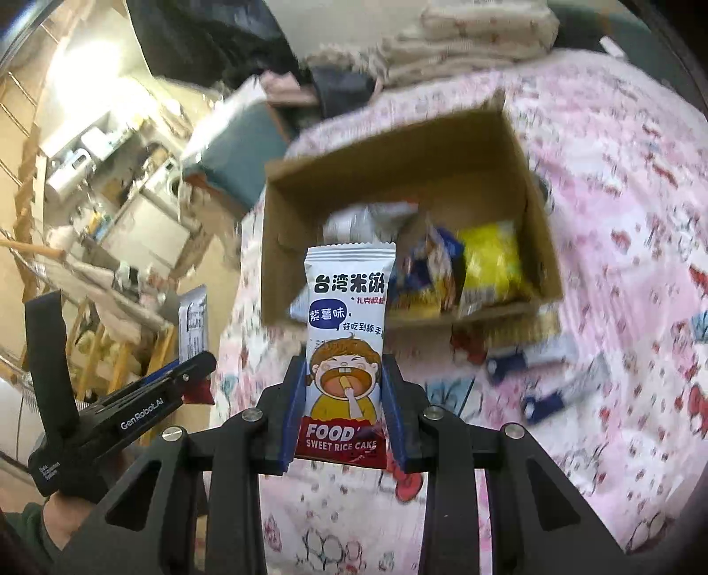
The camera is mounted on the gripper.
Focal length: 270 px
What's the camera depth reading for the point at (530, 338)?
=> Roughly 22.7 centimeters.
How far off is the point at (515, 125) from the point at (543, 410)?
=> Roughly 48.5 centimeters.
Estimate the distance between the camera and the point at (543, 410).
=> Roughly 18.4 centimeters.
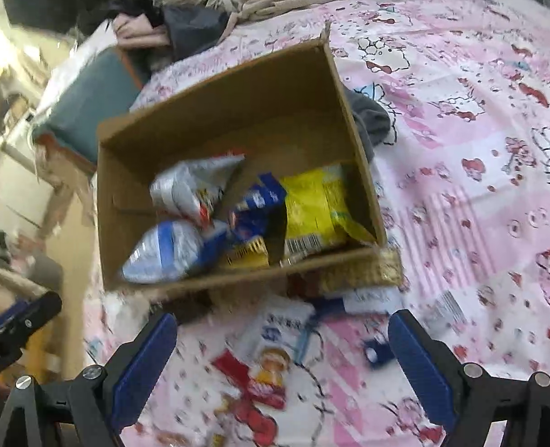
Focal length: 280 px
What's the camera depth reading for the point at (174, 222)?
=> Roughly 27.6 centimeters.
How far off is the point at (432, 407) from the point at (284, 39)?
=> Roughly 72.4 centimeters.
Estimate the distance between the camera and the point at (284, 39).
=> Roughly 57.7 centimeters.
